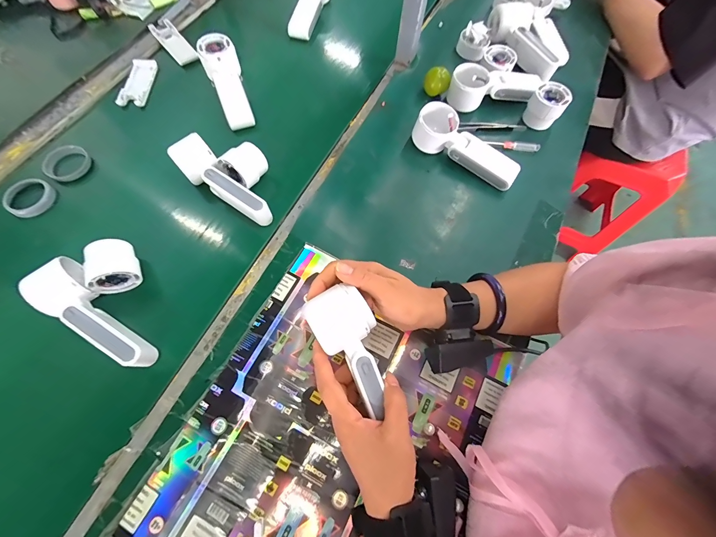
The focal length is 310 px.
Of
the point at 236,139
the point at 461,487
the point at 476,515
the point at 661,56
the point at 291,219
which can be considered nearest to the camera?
the point at 476,515

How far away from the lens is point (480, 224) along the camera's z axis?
442mm

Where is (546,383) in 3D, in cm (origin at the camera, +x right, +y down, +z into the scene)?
(15.5, 9.5, 25.4)

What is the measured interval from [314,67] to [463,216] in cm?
47.5

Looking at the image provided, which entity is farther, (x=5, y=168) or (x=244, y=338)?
(x=5, y=168)

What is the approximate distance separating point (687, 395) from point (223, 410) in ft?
1.235

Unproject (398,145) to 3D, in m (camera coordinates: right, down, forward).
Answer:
(0.065, -0.196, 0.493)

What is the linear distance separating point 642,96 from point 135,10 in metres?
1.096

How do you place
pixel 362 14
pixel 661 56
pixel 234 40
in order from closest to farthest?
pixel 661 56 < pixel 234 40 < pixel 362 14

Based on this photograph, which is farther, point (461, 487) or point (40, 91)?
point (40, 91)

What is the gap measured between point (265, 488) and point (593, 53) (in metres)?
0.884

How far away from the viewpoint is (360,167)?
47.1 cm

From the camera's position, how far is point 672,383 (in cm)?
18.3

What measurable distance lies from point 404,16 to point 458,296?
47.6cm

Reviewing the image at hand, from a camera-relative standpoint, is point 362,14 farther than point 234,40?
Yes

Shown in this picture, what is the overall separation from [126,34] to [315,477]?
0.813m

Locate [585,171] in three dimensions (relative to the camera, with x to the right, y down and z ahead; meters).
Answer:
(0.675, -0.289, 0.916)

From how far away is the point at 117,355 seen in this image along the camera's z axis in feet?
1.063

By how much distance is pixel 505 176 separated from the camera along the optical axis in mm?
446

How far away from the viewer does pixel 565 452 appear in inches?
9.16

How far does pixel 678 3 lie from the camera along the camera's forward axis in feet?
1.783

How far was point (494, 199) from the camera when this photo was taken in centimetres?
46.5

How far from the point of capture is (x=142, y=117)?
509 mm
